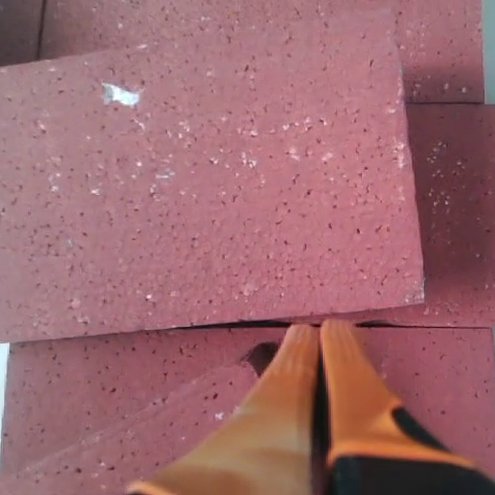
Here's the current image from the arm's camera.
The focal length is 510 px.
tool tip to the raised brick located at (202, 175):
11.3 cm.
